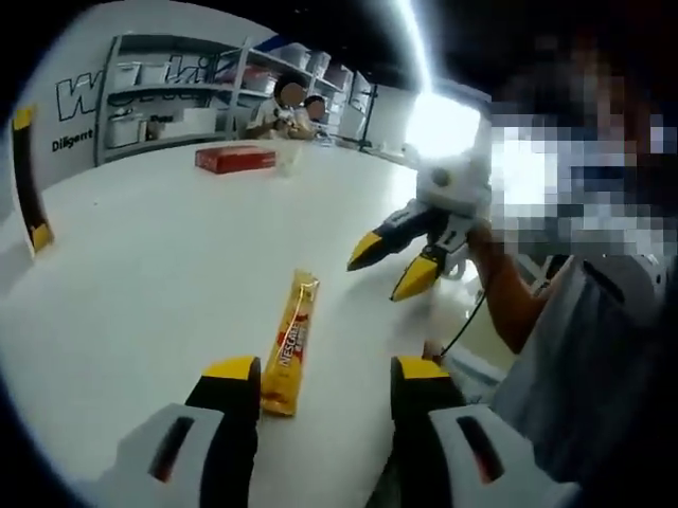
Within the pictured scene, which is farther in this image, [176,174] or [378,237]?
[176,174]

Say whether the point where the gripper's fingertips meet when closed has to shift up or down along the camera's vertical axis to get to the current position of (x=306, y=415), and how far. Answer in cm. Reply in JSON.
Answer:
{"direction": "down", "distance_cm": 6.3}

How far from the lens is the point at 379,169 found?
1081 mm

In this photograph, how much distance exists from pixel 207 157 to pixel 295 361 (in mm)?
599

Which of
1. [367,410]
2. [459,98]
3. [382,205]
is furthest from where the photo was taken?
[459,98]

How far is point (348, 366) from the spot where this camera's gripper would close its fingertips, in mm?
68

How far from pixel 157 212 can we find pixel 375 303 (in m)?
0.400

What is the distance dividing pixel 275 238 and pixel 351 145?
86.28 inches

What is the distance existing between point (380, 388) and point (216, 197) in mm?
432

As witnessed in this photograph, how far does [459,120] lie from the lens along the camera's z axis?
3276mm

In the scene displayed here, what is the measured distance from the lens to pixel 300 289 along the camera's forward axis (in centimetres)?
22.8

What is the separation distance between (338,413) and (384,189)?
26.70 inches

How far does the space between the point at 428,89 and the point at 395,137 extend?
131.9 cm

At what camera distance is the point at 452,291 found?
0.303 metres

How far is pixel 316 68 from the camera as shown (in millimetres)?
2648

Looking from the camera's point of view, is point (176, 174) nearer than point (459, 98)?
Yes

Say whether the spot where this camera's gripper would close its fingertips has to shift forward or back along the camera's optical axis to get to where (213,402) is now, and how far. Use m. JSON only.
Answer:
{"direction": "back", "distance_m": 0.061}

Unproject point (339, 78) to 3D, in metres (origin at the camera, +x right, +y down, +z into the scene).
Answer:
(0.096, -3.444, 3.333)

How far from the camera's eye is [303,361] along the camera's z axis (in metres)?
0.167

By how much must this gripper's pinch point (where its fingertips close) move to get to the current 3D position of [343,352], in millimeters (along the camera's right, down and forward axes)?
(11, 34, 63)

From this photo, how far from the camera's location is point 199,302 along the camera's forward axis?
192 millimetres

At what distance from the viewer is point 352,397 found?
15.1 cm

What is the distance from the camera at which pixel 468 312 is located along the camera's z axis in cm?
26.8

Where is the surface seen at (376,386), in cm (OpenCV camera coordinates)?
(3.5, 10.7, 16.3)

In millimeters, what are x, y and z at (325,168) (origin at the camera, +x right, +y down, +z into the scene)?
(-33, -332, 799)

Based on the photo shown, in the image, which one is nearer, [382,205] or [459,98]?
[382,205]

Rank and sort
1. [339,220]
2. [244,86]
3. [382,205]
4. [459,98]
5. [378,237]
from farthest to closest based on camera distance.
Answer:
[459,98], [244,86], [382,205], [339,220], [378,237]
